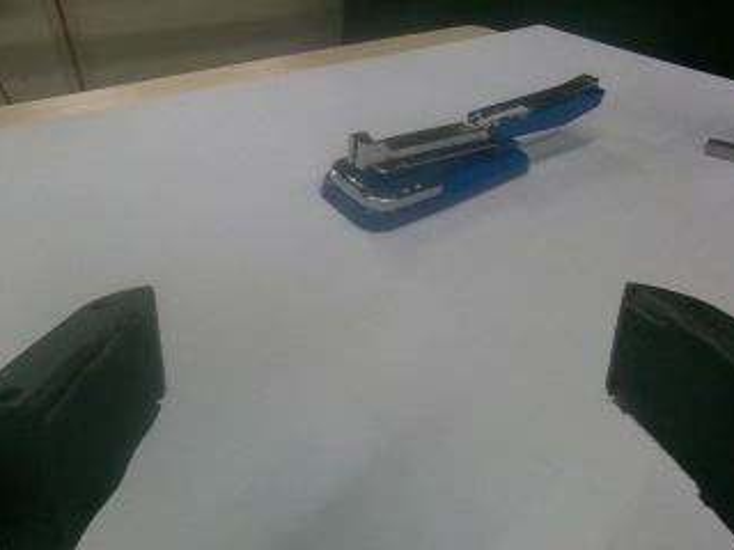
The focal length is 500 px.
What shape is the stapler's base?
The base is long and narrow with a rounded front end.
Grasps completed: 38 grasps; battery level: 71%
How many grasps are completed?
38 grasps have been completed.
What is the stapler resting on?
A white tabletop
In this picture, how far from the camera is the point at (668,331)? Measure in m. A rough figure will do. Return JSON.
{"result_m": 0.08}
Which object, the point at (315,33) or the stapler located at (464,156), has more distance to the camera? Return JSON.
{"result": "point at (315,33)"}
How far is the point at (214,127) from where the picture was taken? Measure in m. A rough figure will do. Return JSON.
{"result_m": 0.35}
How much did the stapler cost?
The photo doesn't show what the stapler cost, so I can't tell.
